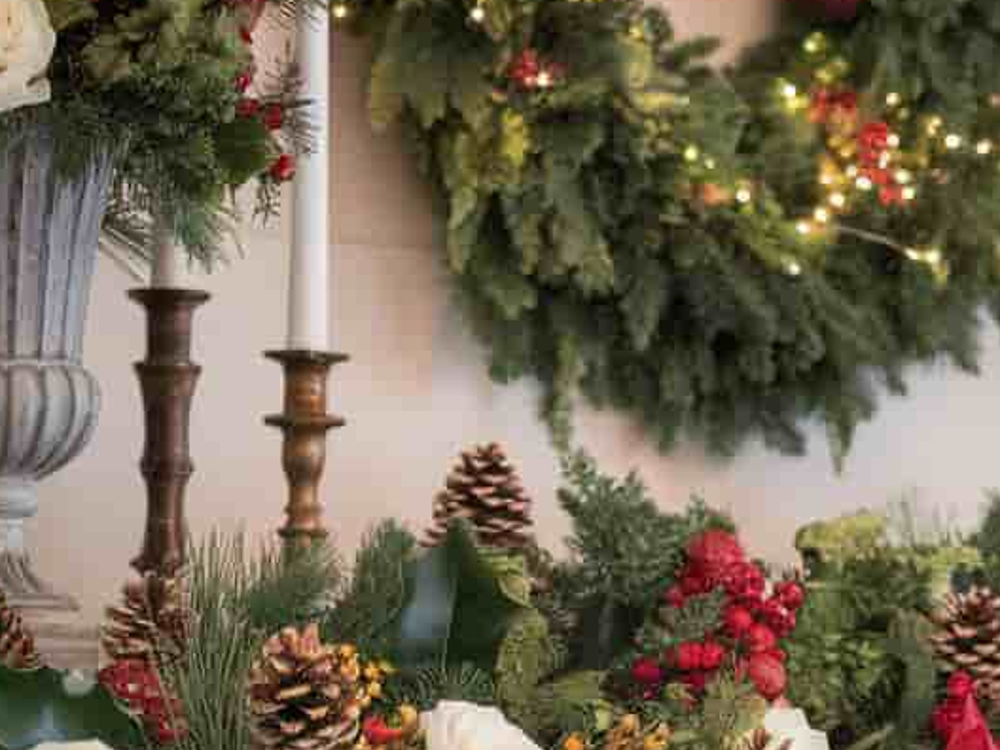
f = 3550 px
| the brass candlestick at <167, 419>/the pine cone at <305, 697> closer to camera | pine cone |
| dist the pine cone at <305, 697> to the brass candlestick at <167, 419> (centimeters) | 33.4 |
